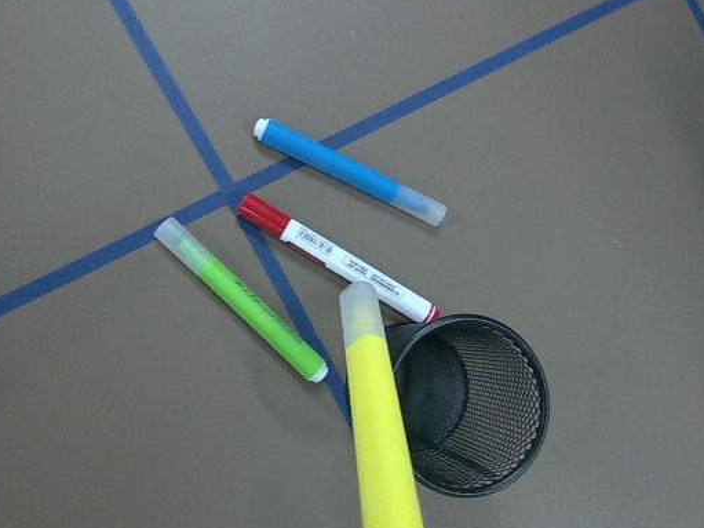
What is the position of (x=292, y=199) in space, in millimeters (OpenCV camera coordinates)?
(-38, -41, 408)

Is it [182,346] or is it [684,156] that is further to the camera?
[684,156]

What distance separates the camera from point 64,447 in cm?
36.3

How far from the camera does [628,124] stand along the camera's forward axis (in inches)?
18.61

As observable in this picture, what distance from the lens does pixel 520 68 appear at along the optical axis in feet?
1.497

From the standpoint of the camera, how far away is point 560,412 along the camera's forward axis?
0.436 metres

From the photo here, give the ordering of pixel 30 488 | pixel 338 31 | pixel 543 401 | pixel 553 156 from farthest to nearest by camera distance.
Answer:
pixel 553 156
pixel 338 31
pixel 30 488
pixel 543 401

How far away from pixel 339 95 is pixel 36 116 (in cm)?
18.5

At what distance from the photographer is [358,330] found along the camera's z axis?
225 mm

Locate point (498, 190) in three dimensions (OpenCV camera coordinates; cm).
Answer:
(10.1, -5.1, 44.2)

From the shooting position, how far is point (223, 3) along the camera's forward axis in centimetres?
41.0

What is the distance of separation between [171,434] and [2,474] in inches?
3.59

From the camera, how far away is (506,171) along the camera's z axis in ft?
1.460

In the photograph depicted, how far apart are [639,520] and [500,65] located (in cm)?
33.2

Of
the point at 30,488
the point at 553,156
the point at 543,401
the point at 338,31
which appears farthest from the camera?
the point at 553,156

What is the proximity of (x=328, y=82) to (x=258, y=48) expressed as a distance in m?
0.050

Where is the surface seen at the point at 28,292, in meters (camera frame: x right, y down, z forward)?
(-0.185, 0.016, 0.366)

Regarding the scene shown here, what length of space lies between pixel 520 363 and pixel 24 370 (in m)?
0.274

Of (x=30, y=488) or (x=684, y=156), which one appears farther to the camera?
(x=684, y=156)

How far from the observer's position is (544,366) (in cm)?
43.7

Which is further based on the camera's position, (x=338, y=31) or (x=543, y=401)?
(x=338, y=31)

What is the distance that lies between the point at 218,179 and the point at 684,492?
387 mm

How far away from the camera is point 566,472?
432 mm
